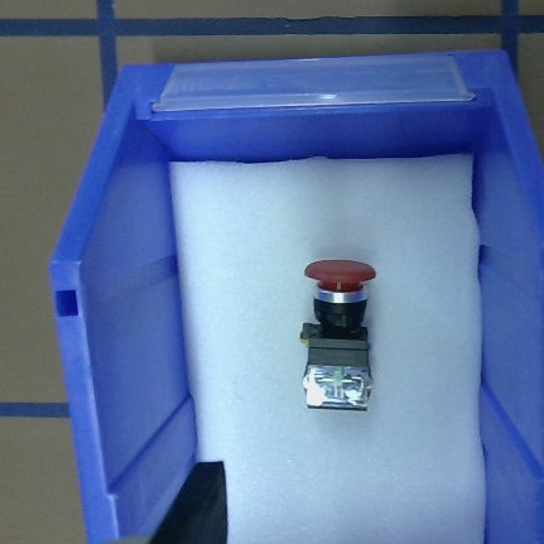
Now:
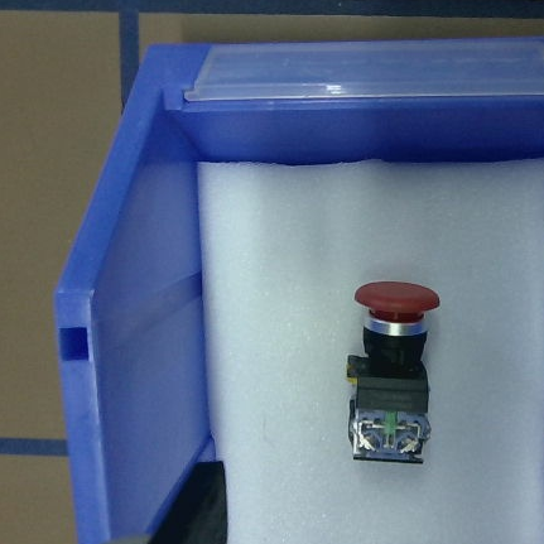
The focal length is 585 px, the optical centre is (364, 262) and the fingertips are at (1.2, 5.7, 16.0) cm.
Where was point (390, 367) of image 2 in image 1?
[335, 329]
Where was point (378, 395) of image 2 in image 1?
[325, 353]
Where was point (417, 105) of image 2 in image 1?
[346, 112]
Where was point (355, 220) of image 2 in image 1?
[305, 208]
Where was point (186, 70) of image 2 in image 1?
[153, 85]
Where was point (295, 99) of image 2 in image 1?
[245, 108]
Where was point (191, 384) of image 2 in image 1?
[170, 348]
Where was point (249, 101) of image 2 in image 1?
[206, 111]
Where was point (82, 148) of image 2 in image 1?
[74, 151]
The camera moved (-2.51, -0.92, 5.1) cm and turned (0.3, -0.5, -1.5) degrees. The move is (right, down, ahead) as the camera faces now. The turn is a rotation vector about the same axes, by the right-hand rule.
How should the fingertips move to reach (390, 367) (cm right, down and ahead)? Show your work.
Match in image 1: (335, 329)
Lens distortion: small
With the camera's turn undone = (335, 329) rotated by (-0.3, 0.5, 1.5) degrees = (338, 331)
Parallax in x = 338 − 390 = -52 px
Pixels from centre = 338 − 364 = -26 px
Depth = (focal length × move right − pixels from centre × move ahead) ÷ parallax = (585 × (-2.51) − (-26) × 5.1) ÷ (-52) = (-1468.35 − (-132.6)) ÷ (-52) = -1335.75 ÷ (-52) = 25.7 cm
Right of the camera = (x − centre x) × depth ÷ focal length = (390 − 364) × 25.7 ÷ 585 = 1.1 cm
Down from the camera = (y − centre y) × depth ÷ focal length = (367 − 262) × 25.7 ÷ 585 = 4.6 cm
From the fingertips = (right, down, depth) − fingertips = (1.1, 4.6, 25.7) − (1.2, 5.7, 16.0) = (-0.1, -1.1, 9.7) cm
Would the fingertips close on that exact spot? no
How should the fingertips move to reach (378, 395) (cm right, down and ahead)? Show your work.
Match in image 1: (325, 353)
Lens distortion: small
With the camera's turn undone = (325, 353) rotated by (-0.3, 0.5, 1.5) degrees = (328, 355)
Parallax in x = 328 − 378 = -50 px
Pixels from centre = 328 − 364 = -36 px
Depth = (focal length × move right − pixels from centre × move ahead) ÷ parallax = (585 × (-2.51) − (-36) × 5.1) ÷ (-50) = (-1468.35 − (-183.6)) ÷ (-50) = -1284.75 ÷ (-50) = 25.7 cm
Right of the camera = (x − centre x) × depth ÷ focal length = (378 − 364) × 25.7 ÷ 585 = 0.6 cm
Down from the camera = (y − centre y) × depth ÷ focal length = (395 − 262) × 25.7 ÷ 585 = 5.8 cm
From the fingertips = (right, down, depth) − fingertips = (0.6, 5.8, 25.7) − (1.2, 5.7, 16.0) = (-0.6, 0.1, 9.7) cm
Would the fingertips close on that exact spot? no
